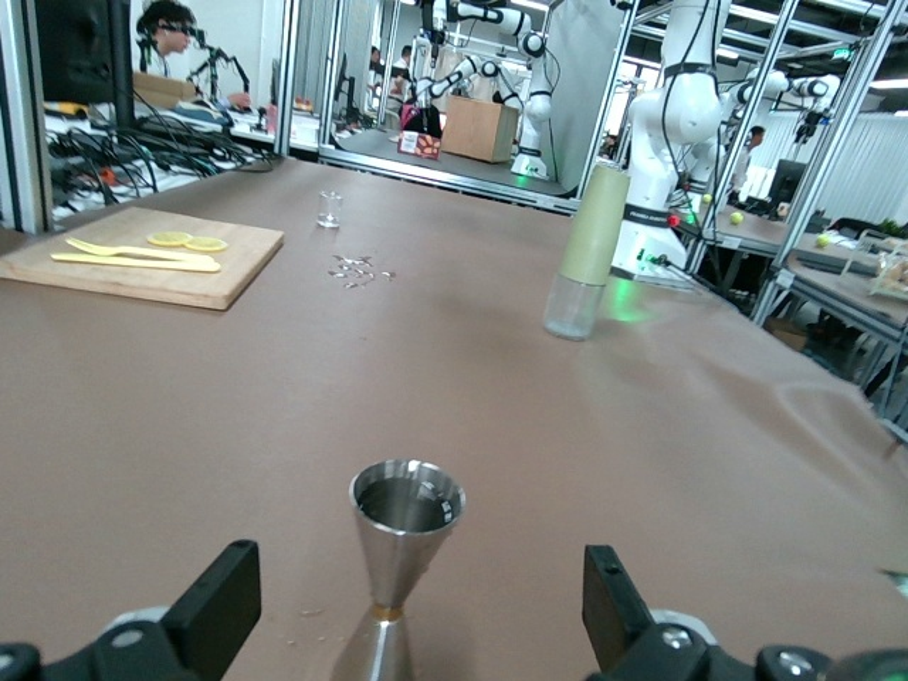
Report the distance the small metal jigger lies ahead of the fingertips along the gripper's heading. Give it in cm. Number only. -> 8.1
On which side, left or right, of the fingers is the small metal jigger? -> left
